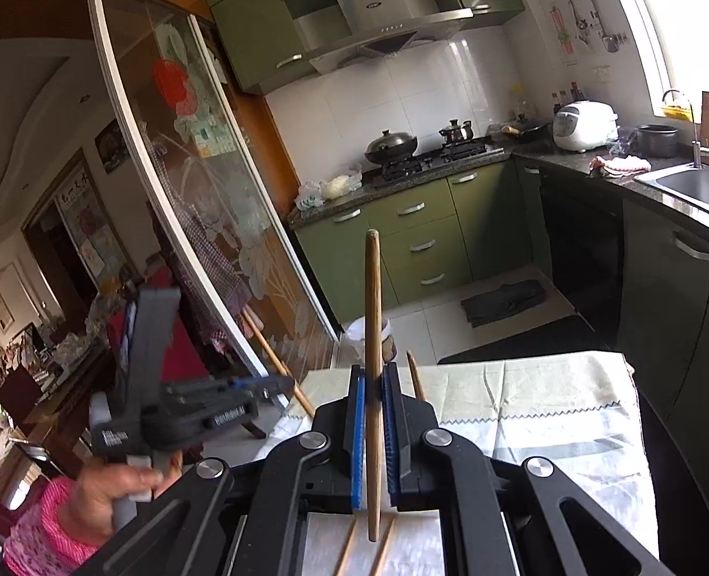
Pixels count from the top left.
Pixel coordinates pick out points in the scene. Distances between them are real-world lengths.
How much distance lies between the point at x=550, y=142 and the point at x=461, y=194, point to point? 0.58 metres
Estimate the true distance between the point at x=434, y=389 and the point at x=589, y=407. 0.25 metres
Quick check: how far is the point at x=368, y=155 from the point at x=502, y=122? 0.99 metres
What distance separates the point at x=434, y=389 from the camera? 0.51 metres
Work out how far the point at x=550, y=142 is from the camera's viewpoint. 1.37 metres
